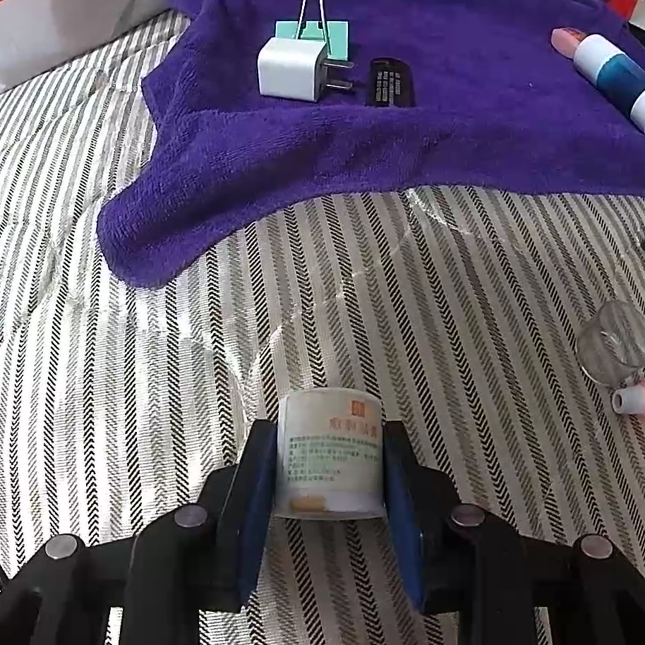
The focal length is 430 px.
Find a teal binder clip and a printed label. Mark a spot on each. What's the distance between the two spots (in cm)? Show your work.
Teal binder clip: pixel (311, 27), depth ≈ 20.2 cm
Printed label: pixel (330, 455), depth ≈ 9.9 cm
Gap in the image plane ≈ 19.8 cm
Depth gap = 20.2 − 9.9 = 10.3 cm
Straight-line distance = √(gap in the image plane² + depth gap²) = √(19.8² + 10.3²) = 22.3 cm
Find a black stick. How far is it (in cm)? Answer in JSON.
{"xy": [389, 82], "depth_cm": 18.5}
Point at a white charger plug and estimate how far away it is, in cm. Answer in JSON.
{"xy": [288, 69], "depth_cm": 17.5}
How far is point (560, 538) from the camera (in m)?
0.110
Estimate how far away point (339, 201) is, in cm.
17.0
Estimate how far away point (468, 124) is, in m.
0.145
